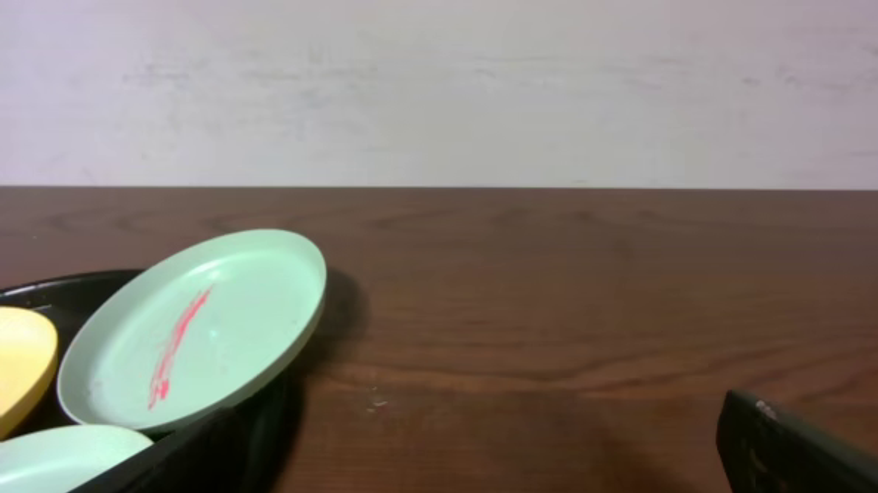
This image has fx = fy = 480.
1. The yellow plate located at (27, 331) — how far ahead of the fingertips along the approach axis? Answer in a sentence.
In the gripper's forward direction, the gap from the tips to the yellow plate measures 22.5 cm.
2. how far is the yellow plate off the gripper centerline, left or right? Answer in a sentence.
The lateral offset of the yellow plate from the gripper fingertips is 32.8 cm to the left.
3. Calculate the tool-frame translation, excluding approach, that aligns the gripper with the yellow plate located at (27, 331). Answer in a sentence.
In the gripper's own frame, pointing the fingers straight at the yellow plate located at (27, 331) calls for a shift of 32.8 cm to the left and 12.0 cm down.
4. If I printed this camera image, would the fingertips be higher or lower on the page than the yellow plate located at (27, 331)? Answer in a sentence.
The fingertips are lower in the camera image.
